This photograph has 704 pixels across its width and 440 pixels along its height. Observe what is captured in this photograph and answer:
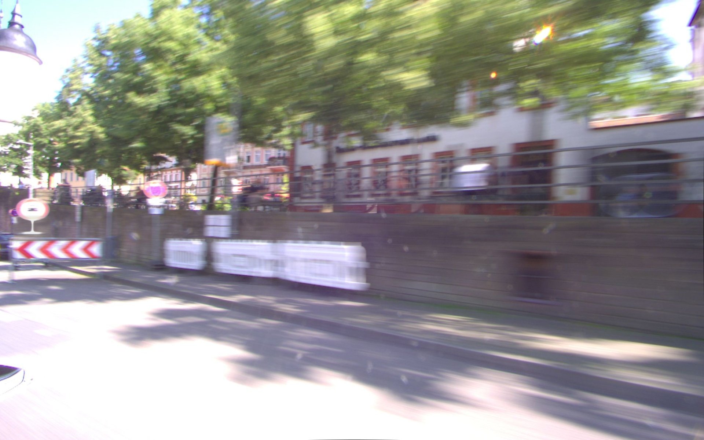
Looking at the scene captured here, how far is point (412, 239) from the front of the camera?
22.5ft

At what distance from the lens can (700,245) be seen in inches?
174

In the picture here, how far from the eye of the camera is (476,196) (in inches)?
289

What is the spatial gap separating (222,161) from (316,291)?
181 inches

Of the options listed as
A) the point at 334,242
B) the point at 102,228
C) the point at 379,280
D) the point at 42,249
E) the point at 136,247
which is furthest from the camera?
the point at 102,228

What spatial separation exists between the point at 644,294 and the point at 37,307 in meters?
10.3

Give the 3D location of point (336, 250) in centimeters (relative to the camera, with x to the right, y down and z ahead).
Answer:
(-32, 47, 739)

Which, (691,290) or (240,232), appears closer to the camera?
(691,290)

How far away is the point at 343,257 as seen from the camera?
7209mm

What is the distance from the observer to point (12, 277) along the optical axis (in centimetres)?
1145

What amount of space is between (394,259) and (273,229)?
374 centimetres

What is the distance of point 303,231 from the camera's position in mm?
8716

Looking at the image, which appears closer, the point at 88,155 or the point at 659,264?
the point at 659,264

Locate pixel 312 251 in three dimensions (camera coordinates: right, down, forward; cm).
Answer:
(-87, 51, 783)

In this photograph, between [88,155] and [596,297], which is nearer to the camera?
[596,297]

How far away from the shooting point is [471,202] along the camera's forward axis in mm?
7780

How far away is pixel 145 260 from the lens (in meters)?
14.1

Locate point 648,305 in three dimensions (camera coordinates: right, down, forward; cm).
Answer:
(388, 99, 471)

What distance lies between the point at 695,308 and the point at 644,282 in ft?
1.82

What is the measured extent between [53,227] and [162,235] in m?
14.6

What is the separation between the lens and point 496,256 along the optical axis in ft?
19.5

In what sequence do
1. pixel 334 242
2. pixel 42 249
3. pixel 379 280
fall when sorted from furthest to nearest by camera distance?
pixel 42 249 > pixel 334 242 > pixel 379 280

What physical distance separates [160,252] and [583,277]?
13.3 metres
